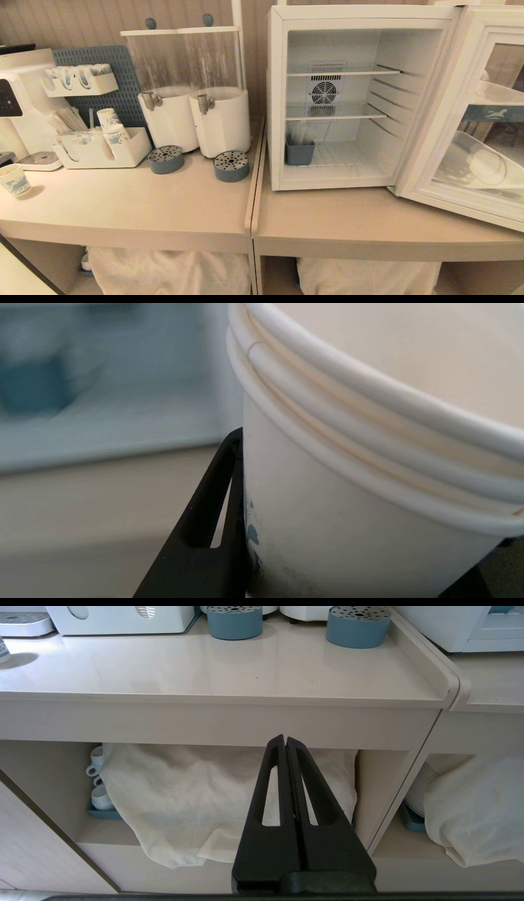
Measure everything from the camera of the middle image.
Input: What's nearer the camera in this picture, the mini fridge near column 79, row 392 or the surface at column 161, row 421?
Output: surface at column 161, row 421
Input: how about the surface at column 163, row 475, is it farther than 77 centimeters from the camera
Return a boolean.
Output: false
